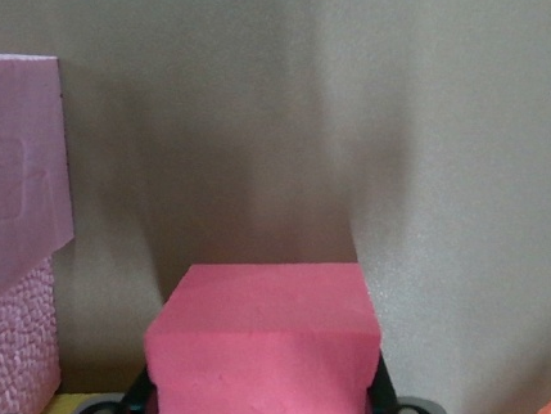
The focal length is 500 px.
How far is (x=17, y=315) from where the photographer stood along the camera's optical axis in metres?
0.164

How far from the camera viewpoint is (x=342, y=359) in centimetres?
12.8

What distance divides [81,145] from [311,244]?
86 mm

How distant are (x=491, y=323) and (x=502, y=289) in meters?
0.014

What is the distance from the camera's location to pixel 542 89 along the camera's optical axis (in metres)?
0.158

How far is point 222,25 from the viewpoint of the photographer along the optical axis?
0.156 meters

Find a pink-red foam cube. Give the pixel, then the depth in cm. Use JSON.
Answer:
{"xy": [263, 382], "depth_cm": 13.1}

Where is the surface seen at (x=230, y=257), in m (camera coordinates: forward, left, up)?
(0.181, 0.016, -0.018)

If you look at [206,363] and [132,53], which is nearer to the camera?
[206,363]

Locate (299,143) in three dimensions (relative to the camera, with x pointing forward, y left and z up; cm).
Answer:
(16.7, -0.8, 2.1)

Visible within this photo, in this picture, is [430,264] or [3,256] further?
[430,264]

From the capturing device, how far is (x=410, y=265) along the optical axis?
17.9 centimetres

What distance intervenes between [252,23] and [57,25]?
62 mm

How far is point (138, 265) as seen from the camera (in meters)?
0.183

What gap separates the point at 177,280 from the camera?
0.184 meters

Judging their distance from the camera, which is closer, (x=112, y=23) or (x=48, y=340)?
(x=112, y=23)

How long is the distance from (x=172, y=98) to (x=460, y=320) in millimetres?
132

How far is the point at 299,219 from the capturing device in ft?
0.575
